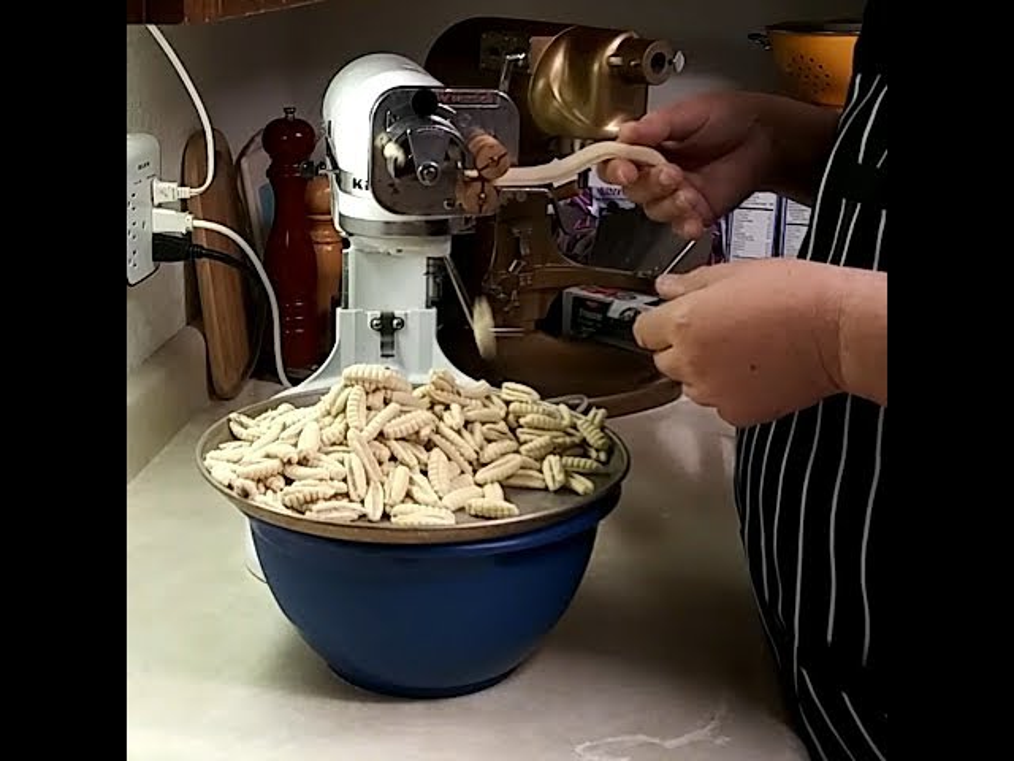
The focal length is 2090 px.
- deeper object, the white stand mixer at column 396, row 211 vs the wooden pepper grinder at column 293, row 241: wooden pepper grinder
- depth to the white power adapter at column 140, row 205 (centimetres): 168
- the pile of pasta at column 411, row 451 z-depth (centimetres): 139
- spatial distance the blue mixing bowl at column 428, row 582 to the white power adapter at column 140, row 205 (centimetres): 50
